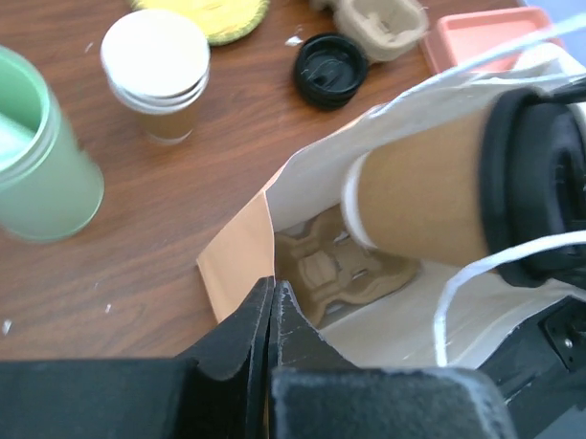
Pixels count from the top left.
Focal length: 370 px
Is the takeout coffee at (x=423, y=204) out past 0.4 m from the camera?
nope
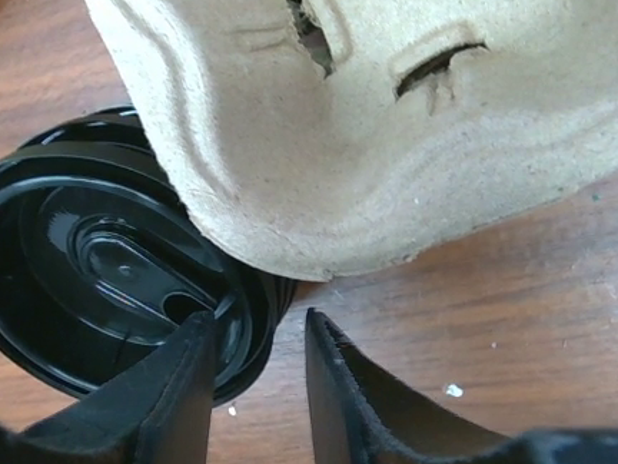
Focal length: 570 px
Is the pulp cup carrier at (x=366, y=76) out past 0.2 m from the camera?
nope
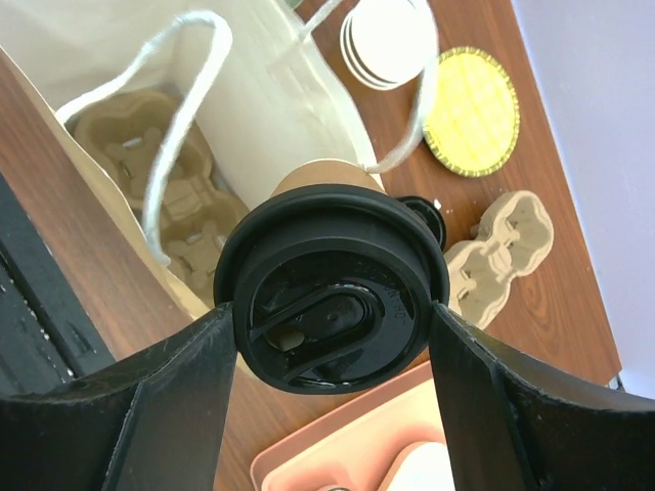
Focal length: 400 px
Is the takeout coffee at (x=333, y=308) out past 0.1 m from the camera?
yep
